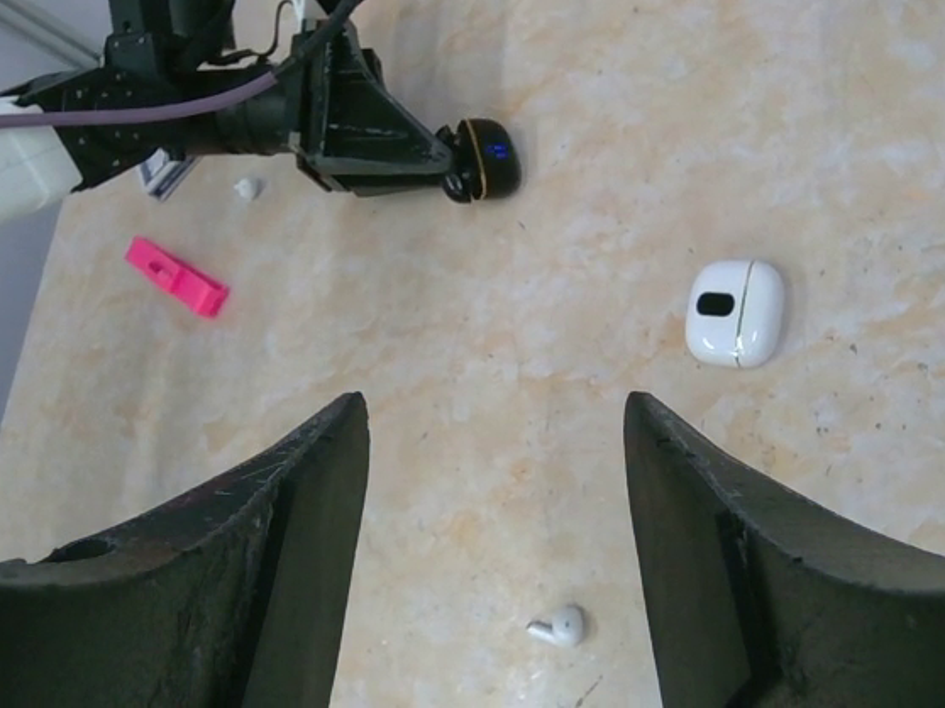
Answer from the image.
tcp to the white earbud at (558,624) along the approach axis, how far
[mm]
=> Approximately 32 millimetres
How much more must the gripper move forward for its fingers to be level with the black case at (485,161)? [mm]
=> Approximately 280 millimetres
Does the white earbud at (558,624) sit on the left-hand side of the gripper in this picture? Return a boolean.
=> False
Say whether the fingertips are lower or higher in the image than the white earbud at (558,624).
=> Higher
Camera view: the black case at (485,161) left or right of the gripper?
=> Left
